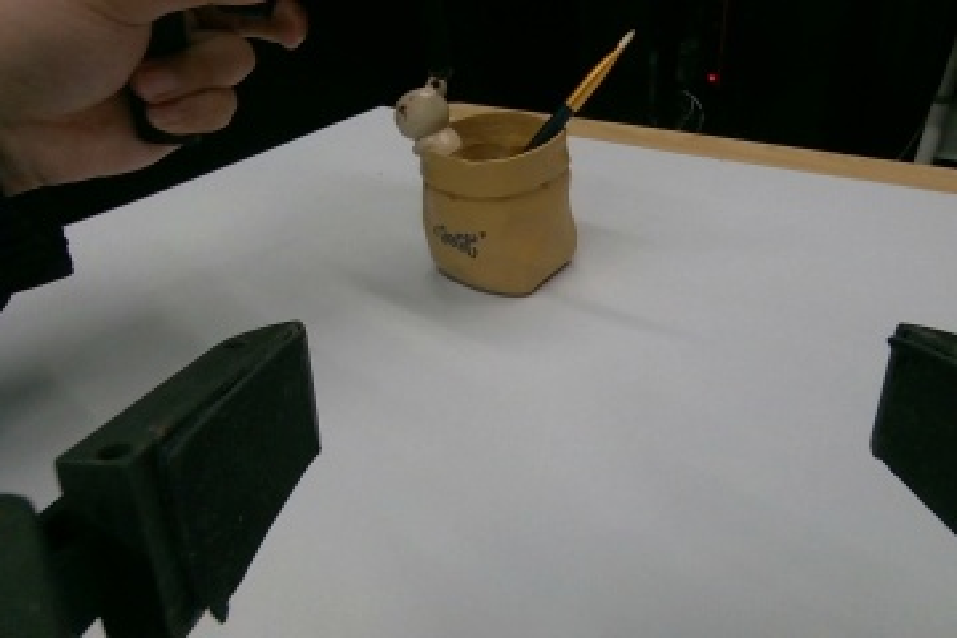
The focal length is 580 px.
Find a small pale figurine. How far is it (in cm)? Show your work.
Position in the image: (424, 105)
Edge pixels: (418, 89), (432, 149)
Size in pixels = sqrt((432 - 418)^2 + (149 - 89)^2) = 62 px
Physical size: about 2.8 cm
Depth = focal length * physical size / size in pixels = 580 * 2.8 / 62 = 26.2 cm
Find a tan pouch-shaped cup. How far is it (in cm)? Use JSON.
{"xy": [501, 232], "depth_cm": 28.5}
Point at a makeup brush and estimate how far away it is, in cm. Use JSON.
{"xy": [591, 83], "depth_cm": 27.1}
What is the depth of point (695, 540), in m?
0.184
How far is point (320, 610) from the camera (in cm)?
17.8
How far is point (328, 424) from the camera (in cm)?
24.3
